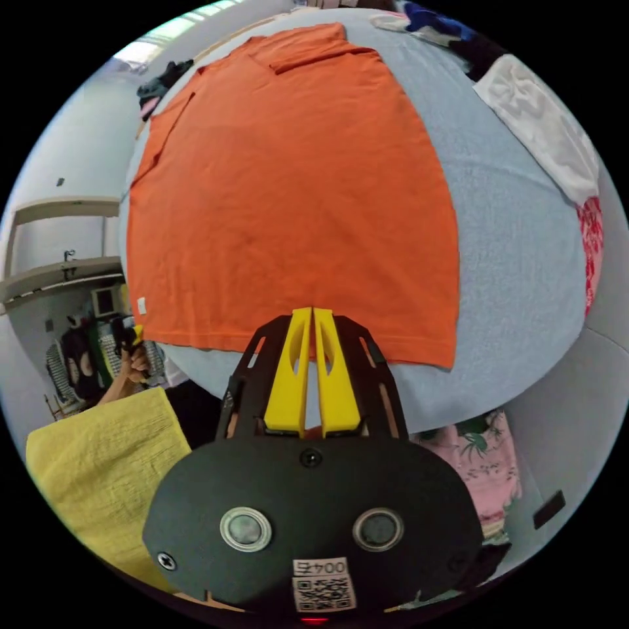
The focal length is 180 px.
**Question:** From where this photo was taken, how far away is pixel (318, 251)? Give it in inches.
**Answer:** 7.6

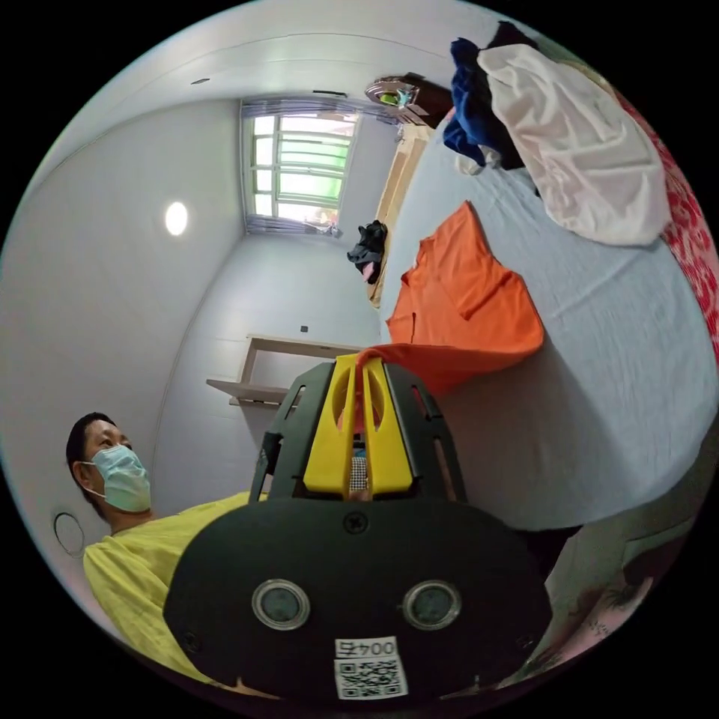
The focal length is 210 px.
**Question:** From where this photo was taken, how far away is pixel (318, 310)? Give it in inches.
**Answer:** 148.8

